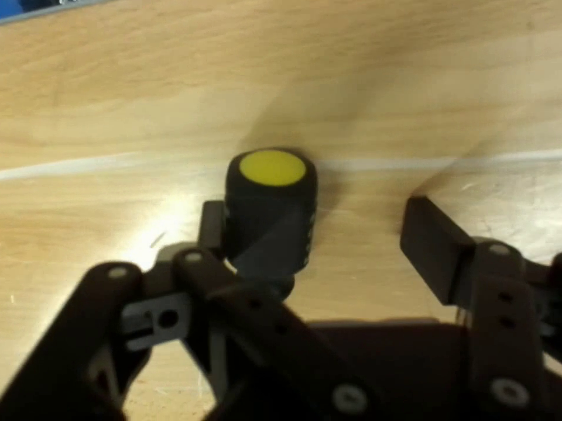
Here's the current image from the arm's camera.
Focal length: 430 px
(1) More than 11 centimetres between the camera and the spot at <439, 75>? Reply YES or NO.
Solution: YES.
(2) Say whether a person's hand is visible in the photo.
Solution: No, none is visible.
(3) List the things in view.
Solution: Black gripper fingers, a black object with a yellow end, a wooden surface, and a bit of something blue at the top-left corner
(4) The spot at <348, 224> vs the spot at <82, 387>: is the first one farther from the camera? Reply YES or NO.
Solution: YES.
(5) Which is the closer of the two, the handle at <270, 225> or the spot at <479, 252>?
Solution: spot at <479, 252>
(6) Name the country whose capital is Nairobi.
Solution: Kenya
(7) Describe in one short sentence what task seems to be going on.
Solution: The gripper seems to be about to pick up or release an object on a wooden surface.
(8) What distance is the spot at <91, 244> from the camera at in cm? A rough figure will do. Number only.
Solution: 21
